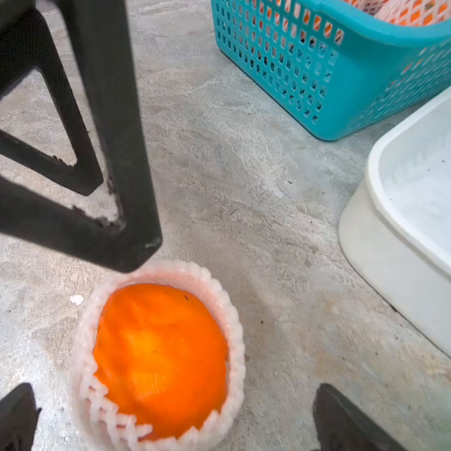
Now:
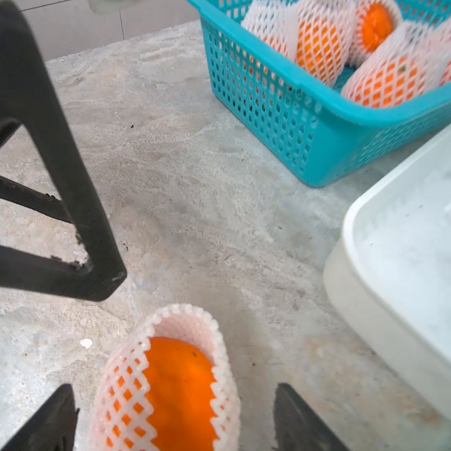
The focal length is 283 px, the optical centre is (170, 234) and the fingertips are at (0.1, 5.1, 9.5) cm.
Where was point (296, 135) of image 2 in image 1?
[310, 78]
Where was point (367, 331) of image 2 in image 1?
[389, 283]
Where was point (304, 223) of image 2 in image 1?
[316, 177]
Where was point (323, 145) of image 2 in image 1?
[342, 84]
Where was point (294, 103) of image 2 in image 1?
[311, 37]
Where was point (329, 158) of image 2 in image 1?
[348, 101]
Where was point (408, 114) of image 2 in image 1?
[450, 31]
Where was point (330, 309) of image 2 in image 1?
[346, 265]
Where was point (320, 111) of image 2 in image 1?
[342, 37]
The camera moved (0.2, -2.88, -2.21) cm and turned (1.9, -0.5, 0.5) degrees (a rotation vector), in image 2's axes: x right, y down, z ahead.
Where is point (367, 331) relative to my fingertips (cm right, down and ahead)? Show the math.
Match in image 1: (389, 283)
Lens distortion: small, but non-square pixels can throw off triangulation
Depth: about 19.5 cm
Right of the camera: about 13.7 cm
Down from the camera: about 6.2 cm
Offset = (right, down, depth) - fingertips = (13.7, 6.2, 19.5) - (0.1, 5.1, 9.5) = (13.6, 1.1, 10.0) cm
Between the fingers? no
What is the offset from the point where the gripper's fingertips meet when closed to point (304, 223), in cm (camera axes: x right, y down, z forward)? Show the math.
Match in image 1: (316, 177)
Lens distortion: small, but non-square pixels can throw off triangulation
Depth: about 26.9 cm
Right of the camera = (x - centre x) * depth / focal length = (304 - 170) * 26.9 / 283 = 12.7 cm
Down from the camera = (y - centre y) * depth / focal length = (223 - 234) * 26.9 / 283 = -1.0 cm
Offset = (right, down, depth) - fingertips = (12.7, -1.0, 26.9) - (0.1, 5.1, 9.5) = (12.6, -6.1, 17.4) cm
Between the fingers? no
